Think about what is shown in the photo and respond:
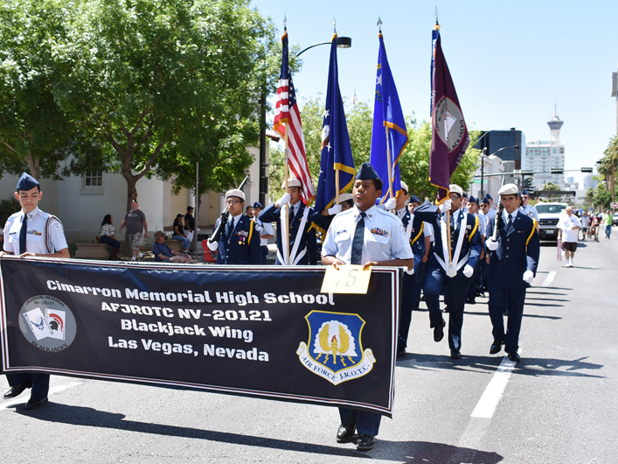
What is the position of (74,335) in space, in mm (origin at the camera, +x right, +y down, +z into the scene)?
(-2005, 887, 5280)

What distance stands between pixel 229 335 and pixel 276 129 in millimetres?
4431

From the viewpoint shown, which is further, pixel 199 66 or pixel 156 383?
pixel 199 66

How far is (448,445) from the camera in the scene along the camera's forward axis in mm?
4602

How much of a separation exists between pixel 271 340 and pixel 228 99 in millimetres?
16433

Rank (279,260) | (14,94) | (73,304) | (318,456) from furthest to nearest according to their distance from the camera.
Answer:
(14,94)
(279,260)
(73,304)
(318,456)

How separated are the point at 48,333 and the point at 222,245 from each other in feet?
10.4

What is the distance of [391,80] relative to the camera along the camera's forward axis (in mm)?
8110

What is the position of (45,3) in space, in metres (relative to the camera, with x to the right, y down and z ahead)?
(-7.11, -6.14, 16.62)

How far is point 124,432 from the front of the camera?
480 centimetres

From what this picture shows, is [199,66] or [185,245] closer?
[199,66]

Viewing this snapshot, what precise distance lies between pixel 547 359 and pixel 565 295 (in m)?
6.60

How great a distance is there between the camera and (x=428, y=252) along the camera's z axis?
27.5 ft

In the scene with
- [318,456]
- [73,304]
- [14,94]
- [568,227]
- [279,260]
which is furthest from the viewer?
[568,227]

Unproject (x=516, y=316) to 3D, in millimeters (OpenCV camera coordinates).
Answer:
(2406, 979, 7166)

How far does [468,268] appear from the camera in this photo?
7451mm

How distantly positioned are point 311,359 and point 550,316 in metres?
7.49

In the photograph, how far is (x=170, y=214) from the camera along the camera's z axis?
32089mm

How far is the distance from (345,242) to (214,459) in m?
1.89

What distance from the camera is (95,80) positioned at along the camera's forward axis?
53.9ft

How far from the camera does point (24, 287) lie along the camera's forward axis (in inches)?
215

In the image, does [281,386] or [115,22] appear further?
[115,22]

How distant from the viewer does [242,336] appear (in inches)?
188
